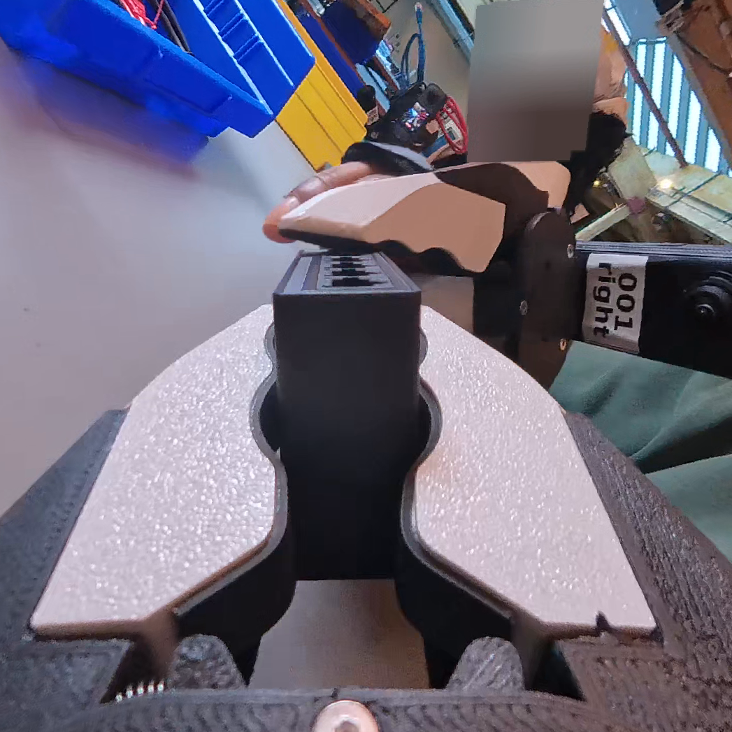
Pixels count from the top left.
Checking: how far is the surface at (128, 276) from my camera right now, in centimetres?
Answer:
It's 25 cm away.
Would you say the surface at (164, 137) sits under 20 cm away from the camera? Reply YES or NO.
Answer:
NO
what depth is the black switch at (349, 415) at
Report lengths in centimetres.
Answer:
9 cm or so.
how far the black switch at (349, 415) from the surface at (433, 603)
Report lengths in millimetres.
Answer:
Roughly 31 mm.
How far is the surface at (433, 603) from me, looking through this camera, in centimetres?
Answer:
The camera is 7 cm from the surface at (433, 603).
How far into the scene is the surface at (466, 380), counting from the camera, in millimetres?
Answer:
Maybe 103 mm.
